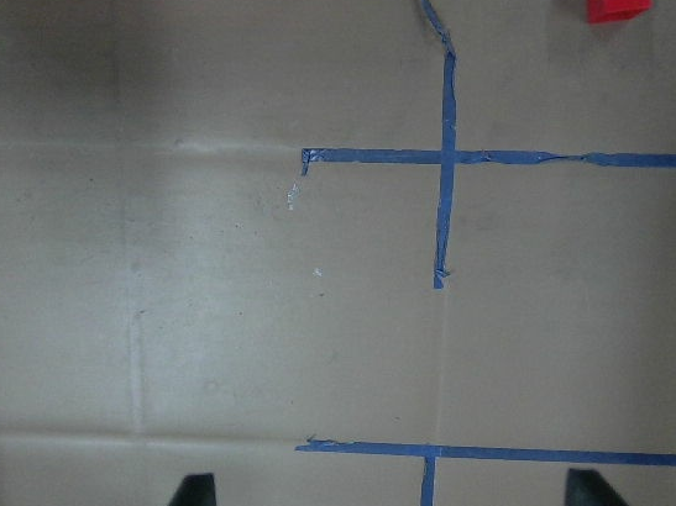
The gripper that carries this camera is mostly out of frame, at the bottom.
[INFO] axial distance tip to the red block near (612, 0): 24.6 cm
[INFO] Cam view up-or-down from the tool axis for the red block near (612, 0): up
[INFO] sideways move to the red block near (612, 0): right 16.5 cm
